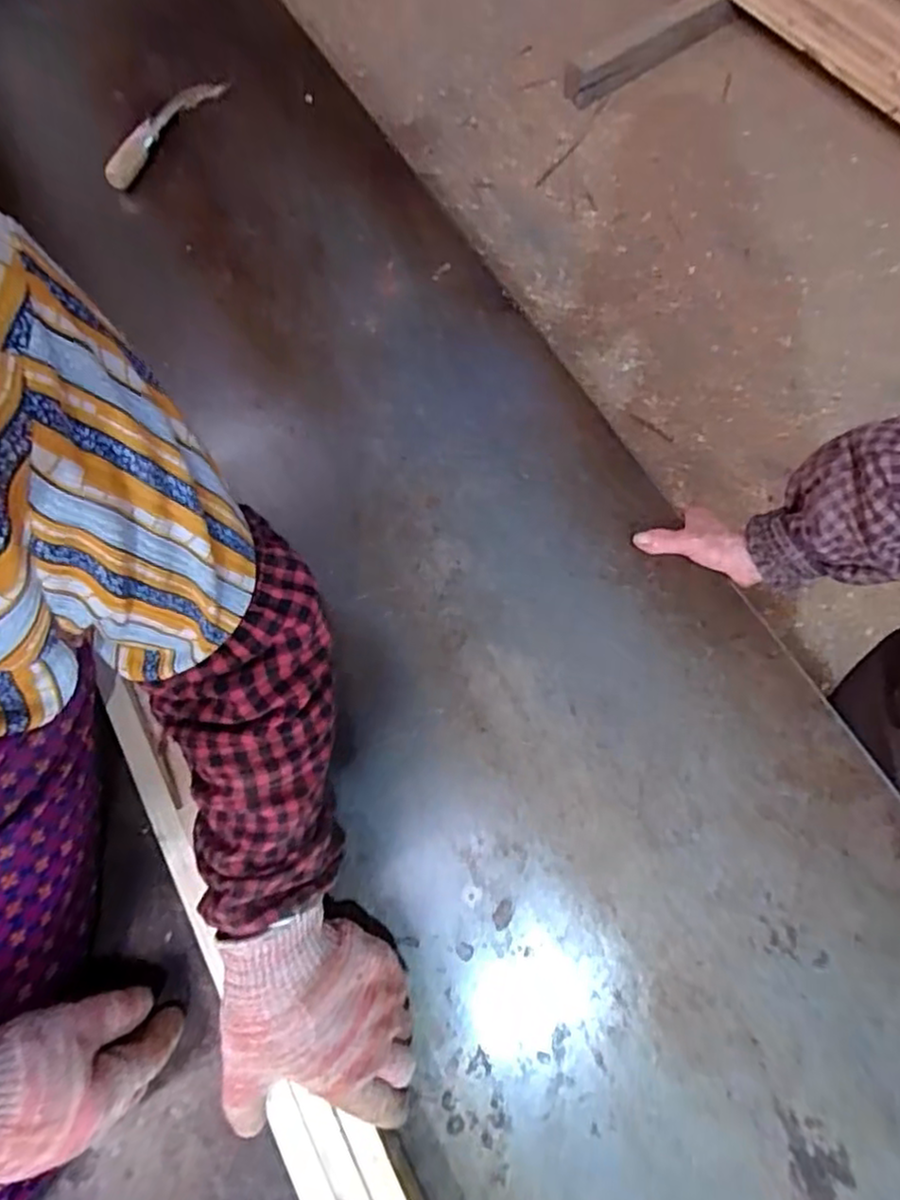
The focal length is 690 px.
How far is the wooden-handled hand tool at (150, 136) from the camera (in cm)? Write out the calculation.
Edges: (114, 189), (223, 82)
True span across the view ≈ 18.0 cm
Span in pixels = √((223 − 114)² + (189 − 82)²) = 153 px
Distance = focal length × true span ÷ span in pixels = 690 × 18.0 ÷ 153 = 81.2 cm
